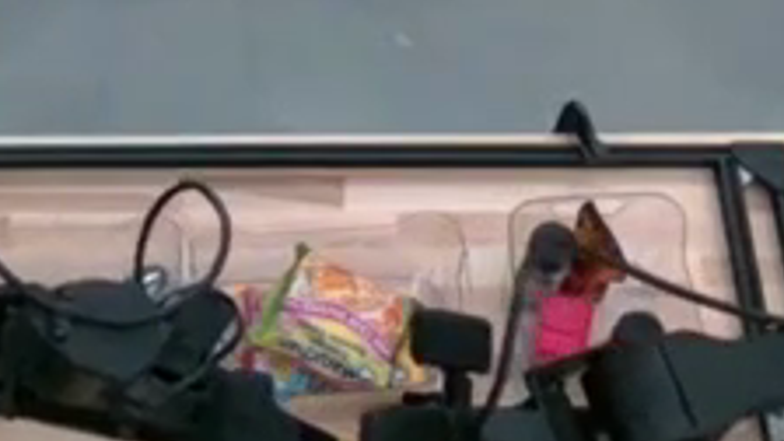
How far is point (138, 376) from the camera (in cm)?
70.7
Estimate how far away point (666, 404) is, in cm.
59.8
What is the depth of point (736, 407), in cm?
60.0
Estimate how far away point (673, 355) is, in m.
0.612
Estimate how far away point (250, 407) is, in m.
0.660
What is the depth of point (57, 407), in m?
0.691
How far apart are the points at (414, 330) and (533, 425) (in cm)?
15.7
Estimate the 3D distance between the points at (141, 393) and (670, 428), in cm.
31.6
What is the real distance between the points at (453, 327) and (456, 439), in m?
0.152
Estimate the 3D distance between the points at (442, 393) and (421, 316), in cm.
5.6
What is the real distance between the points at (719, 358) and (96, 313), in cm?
34.7
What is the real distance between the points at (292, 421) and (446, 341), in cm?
11.6
